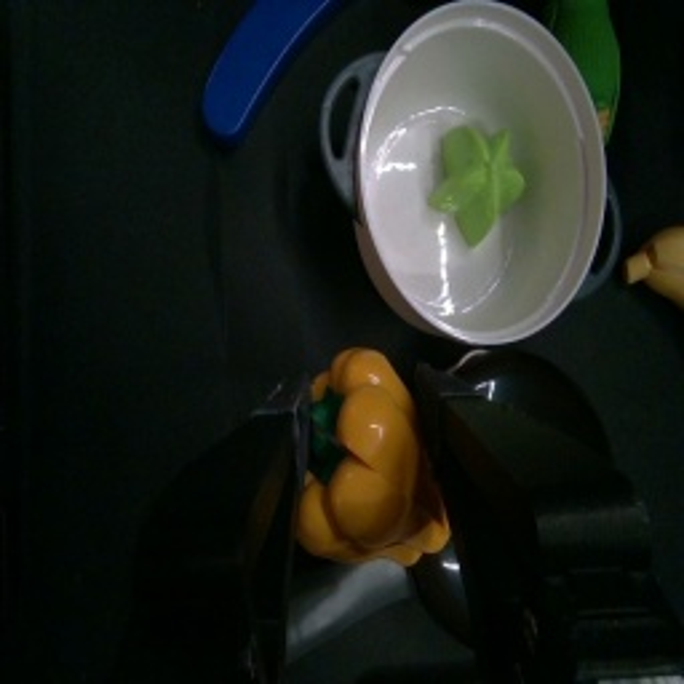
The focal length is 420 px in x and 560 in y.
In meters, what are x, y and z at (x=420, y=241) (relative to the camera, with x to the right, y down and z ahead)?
(0.044, -0.042, 0.239)

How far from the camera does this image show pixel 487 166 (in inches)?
8.92

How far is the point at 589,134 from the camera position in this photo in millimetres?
202

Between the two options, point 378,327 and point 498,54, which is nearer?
point 498,54

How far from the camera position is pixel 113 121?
23.7 cm

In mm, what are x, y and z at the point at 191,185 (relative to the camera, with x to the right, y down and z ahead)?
(-88, -67, 241)

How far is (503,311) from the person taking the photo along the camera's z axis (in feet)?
0.694

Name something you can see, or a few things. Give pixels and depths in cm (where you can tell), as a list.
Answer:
- white pot [484, 175]: 22.6 cm
- squash [367, 460]

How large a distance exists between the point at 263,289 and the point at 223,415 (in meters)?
0.058

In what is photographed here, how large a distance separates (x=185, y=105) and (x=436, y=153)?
0.484 feet

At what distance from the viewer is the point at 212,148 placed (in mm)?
244

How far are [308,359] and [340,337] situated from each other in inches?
0.83

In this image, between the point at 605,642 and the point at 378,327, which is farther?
the point at 378,327

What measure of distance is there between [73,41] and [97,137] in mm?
44

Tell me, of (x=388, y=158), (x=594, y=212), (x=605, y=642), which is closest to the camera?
(x=605, y=642)

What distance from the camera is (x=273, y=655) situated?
9.7cm

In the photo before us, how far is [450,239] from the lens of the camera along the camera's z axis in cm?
24.1

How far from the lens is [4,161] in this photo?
22.4 cm
